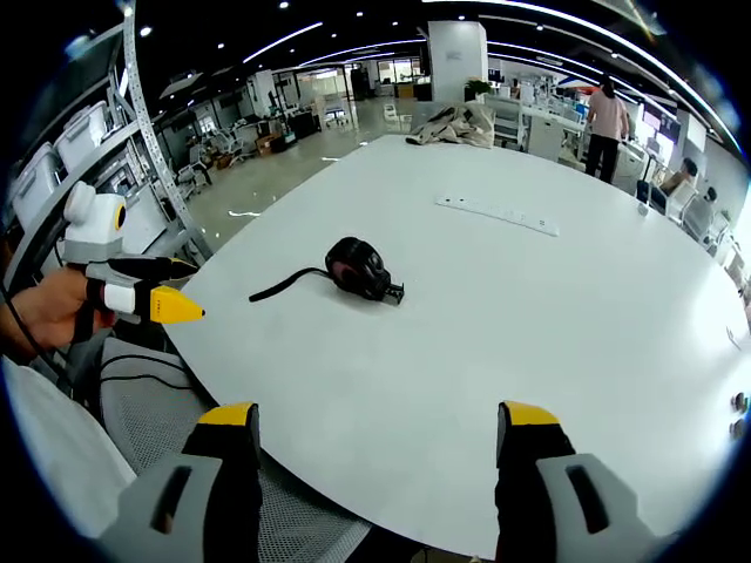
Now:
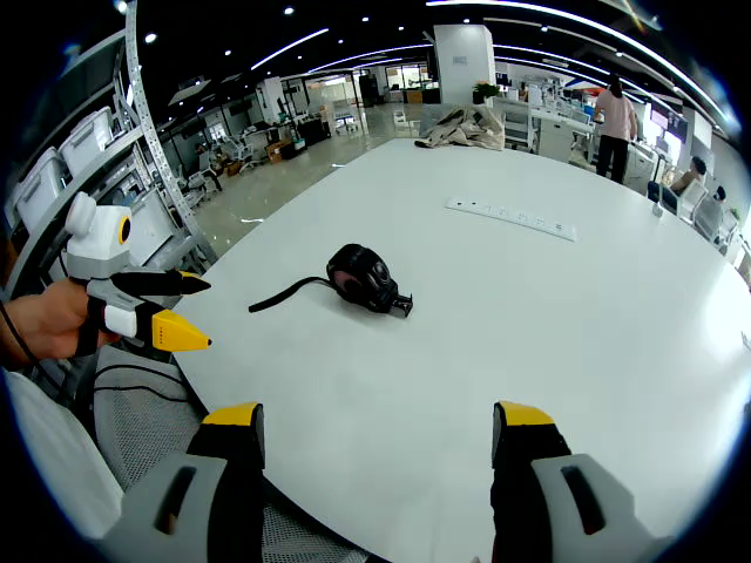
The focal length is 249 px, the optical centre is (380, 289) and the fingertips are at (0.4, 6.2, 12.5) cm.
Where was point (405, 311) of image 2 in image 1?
[397, 299]
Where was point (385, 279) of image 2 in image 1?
[380, 269]
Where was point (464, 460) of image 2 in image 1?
[457, 443]
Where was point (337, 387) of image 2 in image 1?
[336, 370]
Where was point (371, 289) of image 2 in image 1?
[367, 278]
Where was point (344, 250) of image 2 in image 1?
[341, 243]
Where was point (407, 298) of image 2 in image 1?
[399, 287]
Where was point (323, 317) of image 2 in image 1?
[320, 306]
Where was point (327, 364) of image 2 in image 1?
[326, 349]
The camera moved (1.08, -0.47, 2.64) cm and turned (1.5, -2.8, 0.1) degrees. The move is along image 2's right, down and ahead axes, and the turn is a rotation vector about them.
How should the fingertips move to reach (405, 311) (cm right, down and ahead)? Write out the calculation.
Same point in image 1: (397, 299)
Lens distortion: small
Without the rotation = (397, 299) rotated by (-1.5, 2.8, -0.1) degrees = (409, 306)
Disparity in y = 306 - 311 = -5 px, too small to triangulate
Estimated depth ≈ 33.0 cm
Right of the camera = (x - centre x) × depth / focal length = (405 - 380) × 33.0 / 249 = 3.3 cm
Down from the camera = (y - centre y) × depth / focal length = (311 - 289) × 33.0 / 249 = 2.9 cm
From the fingertips = (right, down, depth) - fingertips = (3.3, 2.9, 33.0) - (0.4, 6.2, 12.5) = (2.9, -3.3, 20.5) cm
If I closed now, would that point be between the fingertips? no
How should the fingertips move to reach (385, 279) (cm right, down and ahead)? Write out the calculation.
Same point in image 1: (380, 269)
Lens distortion: small
Without the rotation = (380, 269) rotated by (-1.5, 2.8, -0.1) degrees = (392, 276)
Disparity in x = 392 - 385 = 7 px, too small to triangulate
Estimated depth ≈ 31.7 cm
Right of the camera = (x - centre x) × depth / focal length = (385 - 380) × 31.7 / 249 = 0.6 cm
Down from the camera = (y - centre y) × depth / focal length = (279 - 289) × 31.7 / 249 = -1.3 cm
From the fingertips = (right, down, depth) - fingertips = (0.6, -1.3, 31.7) - (0.4, 6.2, 12.5) = (0.2, -7.5, 19.2) cm
If I closed now, would that point be between the fingertips? no
